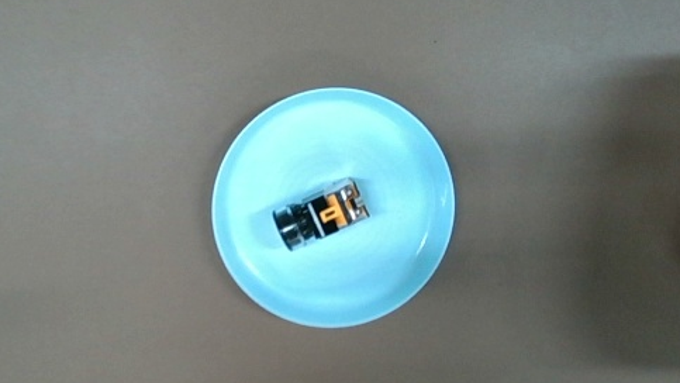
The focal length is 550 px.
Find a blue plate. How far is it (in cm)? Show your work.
Pixel: (320, 137)
Opposite edges: (213, 207), (454, 207)
Span in pixels = 454 - 213 = 241 px
Physical span ≈ 18.5 cm
Distance from the camera = focal length * physical span / span in pixels = 550 * 18.5 / 241 = 42.2 cm
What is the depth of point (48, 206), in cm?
43.8
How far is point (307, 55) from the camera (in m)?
0.41
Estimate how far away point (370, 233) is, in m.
0.44
